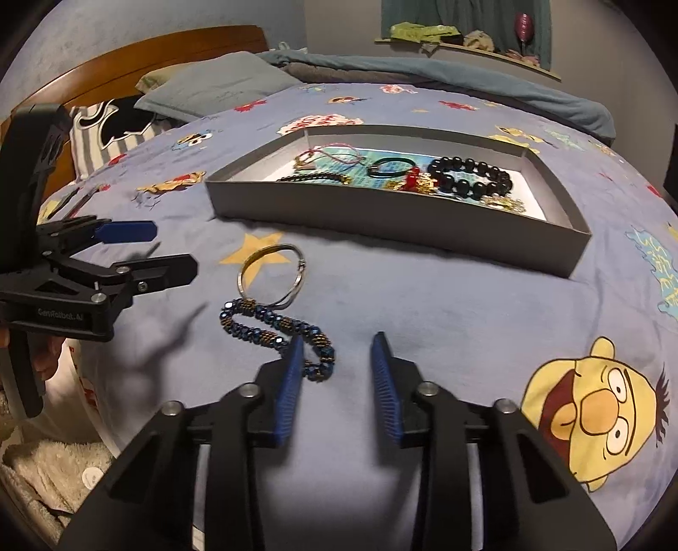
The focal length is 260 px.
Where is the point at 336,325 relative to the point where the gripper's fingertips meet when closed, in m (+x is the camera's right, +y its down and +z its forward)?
(-0.001, -0.012, 0.004)

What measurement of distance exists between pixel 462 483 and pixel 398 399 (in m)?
0.038

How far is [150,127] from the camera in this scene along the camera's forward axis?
2.162ft

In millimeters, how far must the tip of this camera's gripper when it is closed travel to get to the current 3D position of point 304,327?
21

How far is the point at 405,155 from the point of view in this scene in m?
0.279

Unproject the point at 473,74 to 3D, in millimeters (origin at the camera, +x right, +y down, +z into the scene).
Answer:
(603, -888, 750)

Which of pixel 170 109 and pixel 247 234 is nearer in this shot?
pixel 247 234

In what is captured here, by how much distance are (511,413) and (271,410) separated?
0.077 m

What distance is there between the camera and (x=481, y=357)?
105mm

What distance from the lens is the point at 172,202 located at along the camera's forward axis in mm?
253

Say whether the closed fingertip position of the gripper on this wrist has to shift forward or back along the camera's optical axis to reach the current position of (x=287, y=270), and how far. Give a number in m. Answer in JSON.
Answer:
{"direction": "forward", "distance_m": 0.036}

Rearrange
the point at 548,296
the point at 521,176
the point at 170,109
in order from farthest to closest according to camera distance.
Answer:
the point at 170,109 → the point at 521,176 → the point at 548,296

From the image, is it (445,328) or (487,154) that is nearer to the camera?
(445,328)

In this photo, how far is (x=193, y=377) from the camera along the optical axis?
0.127 metres

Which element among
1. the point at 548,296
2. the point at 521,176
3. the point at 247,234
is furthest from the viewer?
the point at 521,176

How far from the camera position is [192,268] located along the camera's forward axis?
0.136 meters

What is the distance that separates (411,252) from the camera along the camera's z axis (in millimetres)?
153

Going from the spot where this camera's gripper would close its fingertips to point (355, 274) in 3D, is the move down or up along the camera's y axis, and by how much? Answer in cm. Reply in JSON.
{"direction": "up", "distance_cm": 3.9}

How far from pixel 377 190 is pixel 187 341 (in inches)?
5.80

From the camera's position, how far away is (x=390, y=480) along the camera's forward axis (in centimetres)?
8.3

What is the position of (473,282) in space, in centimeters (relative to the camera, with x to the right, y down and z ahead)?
(7.6, 0.3, 13.0)

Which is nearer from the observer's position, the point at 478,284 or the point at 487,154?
the point at 478,284

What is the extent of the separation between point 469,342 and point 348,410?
6.5cm

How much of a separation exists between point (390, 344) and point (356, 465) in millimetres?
60

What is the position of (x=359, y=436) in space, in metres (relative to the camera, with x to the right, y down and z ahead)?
(0.010, 0.069, 0.099)

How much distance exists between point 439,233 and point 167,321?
188mm

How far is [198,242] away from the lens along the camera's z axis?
0.196 m
